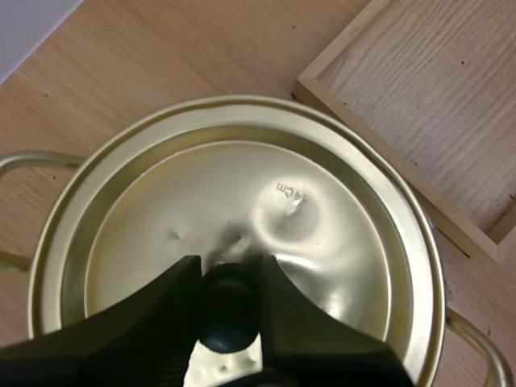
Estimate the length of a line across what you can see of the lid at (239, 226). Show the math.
Physical span: about 15.9 cm
Edge pixels: (56, 205), (435, 250)
Span in pixels = sqrt((435 - 56)^2 + (250 - 205)^2) = 382 px
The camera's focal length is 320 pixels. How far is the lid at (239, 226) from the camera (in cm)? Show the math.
Distance = focal length * physical span / span in pixels = 320 * 15.9 / 382 = 13.3 cm
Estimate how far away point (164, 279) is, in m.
0.105
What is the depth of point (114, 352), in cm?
6.2
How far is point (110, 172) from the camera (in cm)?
13.2
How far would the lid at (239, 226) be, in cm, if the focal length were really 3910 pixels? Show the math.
Distance = focal length * physical span / span in pixels = 3910 * 15.9 / 382 = 162.7 cm
